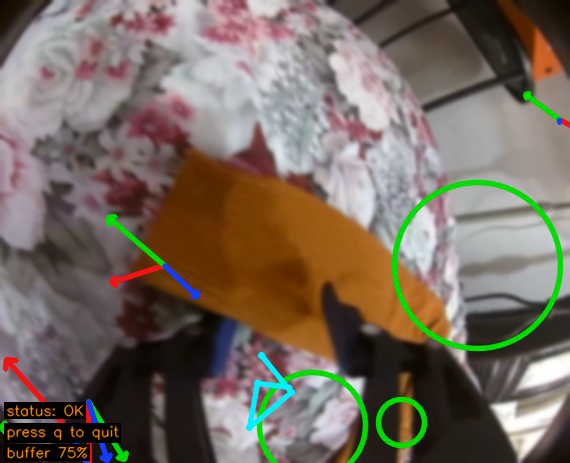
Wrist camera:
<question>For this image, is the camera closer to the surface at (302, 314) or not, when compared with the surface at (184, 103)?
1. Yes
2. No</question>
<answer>2</answer>
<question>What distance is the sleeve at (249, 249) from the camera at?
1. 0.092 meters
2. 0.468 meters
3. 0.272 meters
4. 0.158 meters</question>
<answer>1</answer>
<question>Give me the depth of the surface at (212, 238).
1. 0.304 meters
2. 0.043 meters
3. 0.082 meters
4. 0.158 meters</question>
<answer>3</answer>
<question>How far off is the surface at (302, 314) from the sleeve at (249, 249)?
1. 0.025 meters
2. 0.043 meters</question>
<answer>2</answer>
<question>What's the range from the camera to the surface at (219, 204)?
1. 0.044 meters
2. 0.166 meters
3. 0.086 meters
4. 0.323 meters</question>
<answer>3</answer>
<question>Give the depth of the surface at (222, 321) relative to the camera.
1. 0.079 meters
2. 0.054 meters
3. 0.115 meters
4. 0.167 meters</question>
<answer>1</answer>
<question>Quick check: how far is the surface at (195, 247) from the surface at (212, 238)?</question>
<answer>0.008 meters.</answer>
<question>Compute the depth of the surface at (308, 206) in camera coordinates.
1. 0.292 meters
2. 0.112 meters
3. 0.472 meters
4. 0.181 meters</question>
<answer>2</answer>
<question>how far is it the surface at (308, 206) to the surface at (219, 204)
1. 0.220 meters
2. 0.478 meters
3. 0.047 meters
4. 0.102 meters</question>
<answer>3</answer>
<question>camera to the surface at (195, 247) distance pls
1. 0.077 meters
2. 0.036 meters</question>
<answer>1</answer>
